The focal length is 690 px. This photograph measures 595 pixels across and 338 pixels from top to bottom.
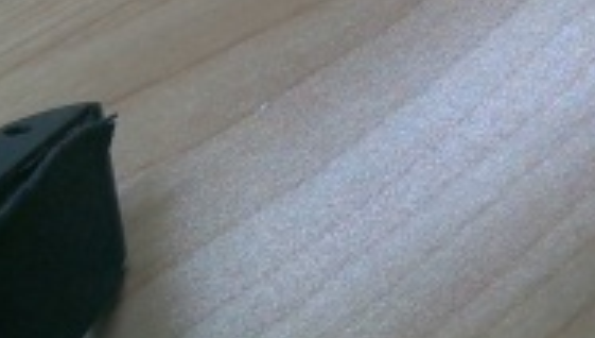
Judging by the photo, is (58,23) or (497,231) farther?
(58,23)

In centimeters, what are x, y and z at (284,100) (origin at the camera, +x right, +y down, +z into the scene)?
(-0.2, -1.1, 10.7)

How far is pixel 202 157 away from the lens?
0.347 feet

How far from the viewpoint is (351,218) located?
99 mm

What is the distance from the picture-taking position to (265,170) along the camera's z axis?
0.104 m

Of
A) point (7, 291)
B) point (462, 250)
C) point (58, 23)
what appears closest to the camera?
point (7, 291)

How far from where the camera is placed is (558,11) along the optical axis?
10.7 cm

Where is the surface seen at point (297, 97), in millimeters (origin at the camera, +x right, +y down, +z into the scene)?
(0, -11, 107)

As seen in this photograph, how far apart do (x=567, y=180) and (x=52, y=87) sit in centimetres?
8.0

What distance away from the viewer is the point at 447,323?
92 millimetres

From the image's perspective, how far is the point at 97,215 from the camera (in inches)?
3.36

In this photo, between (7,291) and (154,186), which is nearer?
(7,291)

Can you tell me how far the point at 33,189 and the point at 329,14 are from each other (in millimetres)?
56

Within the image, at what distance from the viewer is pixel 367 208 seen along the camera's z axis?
100mm

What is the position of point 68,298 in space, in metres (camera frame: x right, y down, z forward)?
(-0.025, 0.014, 0.081)

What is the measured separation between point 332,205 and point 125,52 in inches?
1.65

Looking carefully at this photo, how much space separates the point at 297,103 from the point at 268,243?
0.87 inches

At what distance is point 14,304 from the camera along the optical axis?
0.073 metres

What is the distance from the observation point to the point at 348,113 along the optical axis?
105 millimetres

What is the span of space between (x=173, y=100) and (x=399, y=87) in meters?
0.035

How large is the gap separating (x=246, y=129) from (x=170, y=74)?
0.016 meters

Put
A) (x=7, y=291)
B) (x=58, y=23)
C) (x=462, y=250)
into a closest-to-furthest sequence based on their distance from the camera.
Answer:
1. (x=7, y=291)
2. (x=462, y=250)
3. (x=58, y=23)
